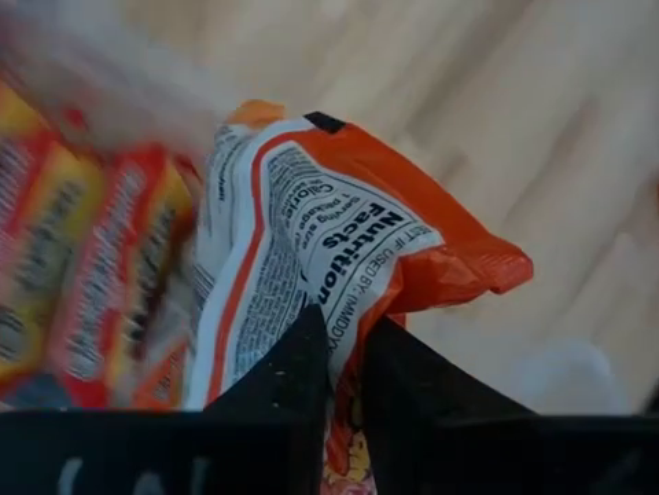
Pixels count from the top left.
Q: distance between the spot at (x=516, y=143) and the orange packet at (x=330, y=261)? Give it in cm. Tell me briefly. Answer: Roughly 37.6 cm.
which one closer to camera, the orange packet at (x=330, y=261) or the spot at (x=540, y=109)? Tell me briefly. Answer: The nearer one is the orange packet at (x=330, y=261).
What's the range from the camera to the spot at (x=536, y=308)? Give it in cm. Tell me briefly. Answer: About 46.4 cm.
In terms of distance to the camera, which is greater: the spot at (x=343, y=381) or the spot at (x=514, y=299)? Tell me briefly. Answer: It would be the spot at (x=514, y=299).
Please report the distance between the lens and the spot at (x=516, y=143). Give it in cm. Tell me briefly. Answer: Estimated at 41.9 cm.
